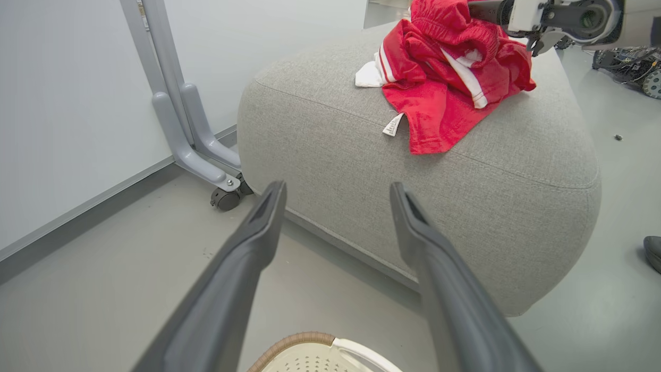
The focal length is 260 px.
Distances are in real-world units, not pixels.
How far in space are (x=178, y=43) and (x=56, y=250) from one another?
0.506 meters

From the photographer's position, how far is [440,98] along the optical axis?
1.019 feet

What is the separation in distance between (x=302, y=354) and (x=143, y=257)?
0.405 meters

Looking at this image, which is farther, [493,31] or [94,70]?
[94,70]

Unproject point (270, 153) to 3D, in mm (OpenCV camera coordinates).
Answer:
(-99, -55, 433)

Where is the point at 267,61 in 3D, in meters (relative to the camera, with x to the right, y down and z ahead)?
(-0.195, -0.388, 0.790)

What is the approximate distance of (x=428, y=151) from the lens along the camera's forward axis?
11.31 inches

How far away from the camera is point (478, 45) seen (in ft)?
0.948

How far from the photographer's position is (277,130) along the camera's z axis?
405 millimetres

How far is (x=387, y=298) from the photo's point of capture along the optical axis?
0.503 meters

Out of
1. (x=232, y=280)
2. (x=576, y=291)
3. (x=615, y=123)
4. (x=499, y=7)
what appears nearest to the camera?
(x=232, y=280)

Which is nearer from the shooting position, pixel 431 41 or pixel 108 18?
pixel 431 41

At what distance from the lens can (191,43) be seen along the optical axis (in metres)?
0.570

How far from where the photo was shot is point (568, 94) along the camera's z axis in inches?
15.89

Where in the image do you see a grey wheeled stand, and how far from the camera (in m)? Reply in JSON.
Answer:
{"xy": [187, 136], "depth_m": 0.655}

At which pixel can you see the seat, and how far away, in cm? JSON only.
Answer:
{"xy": [468, 205], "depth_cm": 30.4}

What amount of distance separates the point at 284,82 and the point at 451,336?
410 mm

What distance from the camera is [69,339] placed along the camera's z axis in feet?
1.330

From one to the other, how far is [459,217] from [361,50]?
13.17 inches
